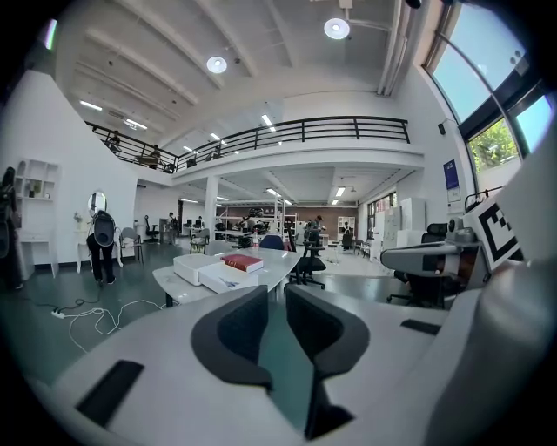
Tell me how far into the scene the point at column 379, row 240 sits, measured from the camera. About 411 centimeters.
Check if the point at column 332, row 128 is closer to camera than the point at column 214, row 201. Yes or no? Yes.
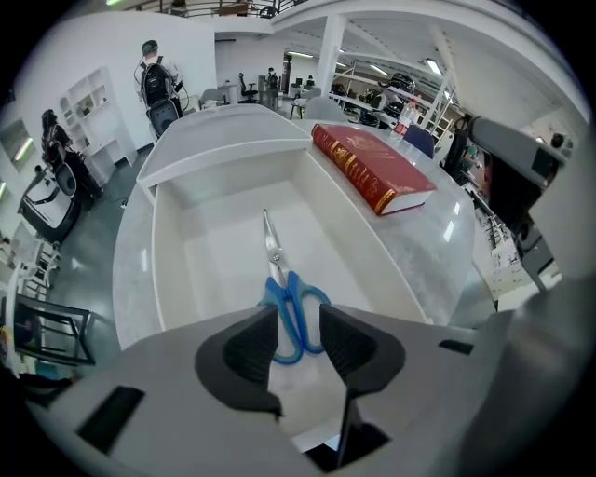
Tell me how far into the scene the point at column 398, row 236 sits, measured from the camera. About 20 centimeters.
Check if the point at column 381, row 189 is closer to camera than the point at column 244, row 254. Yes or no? No.
